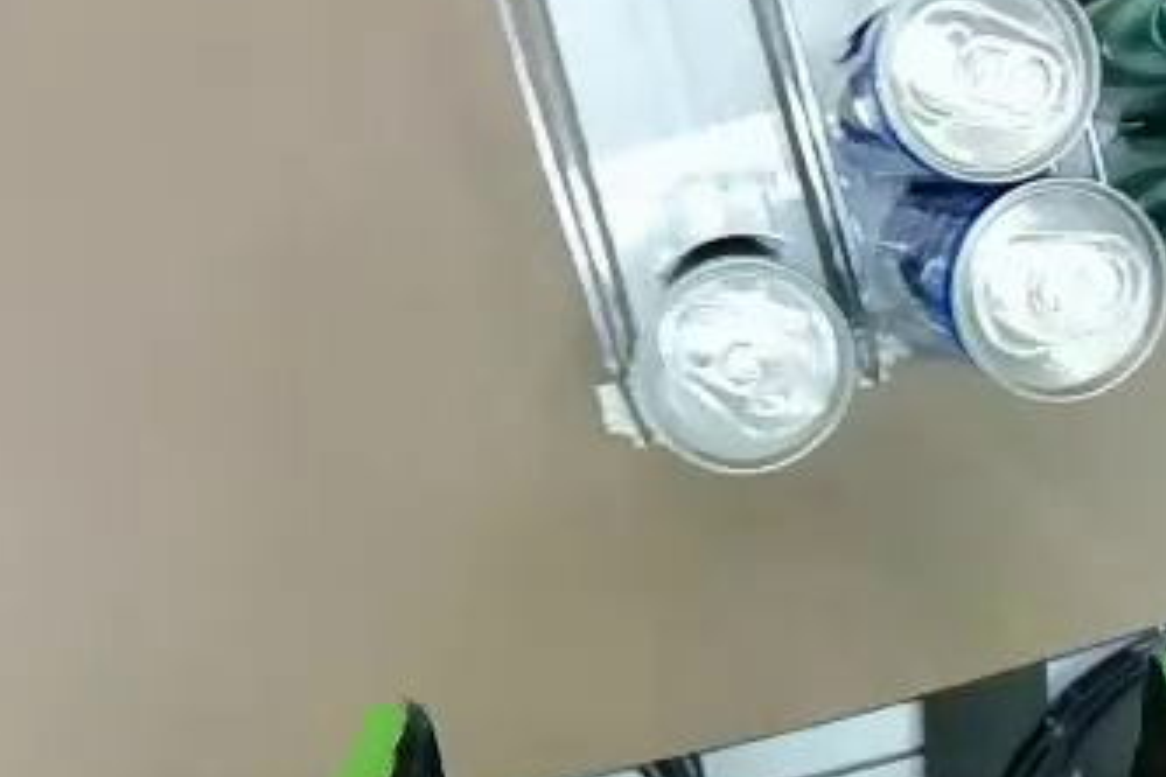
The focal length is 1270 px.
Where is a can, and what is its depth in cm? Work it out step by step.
Position in the image: (1038, 274)
Edges: (1025, 187), (1025, 393)
Size in pixels = 393 - 187 = 206 px
Physical size: about 4.7 cm
Distance from the camera = focal length * physical size / size in pixels = 1270 * 4.7 / 206 = 29.0 cm
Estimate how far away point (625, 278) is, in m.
0.417
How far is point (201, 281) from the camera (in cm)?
42.5
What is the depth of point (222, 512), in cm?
43.4
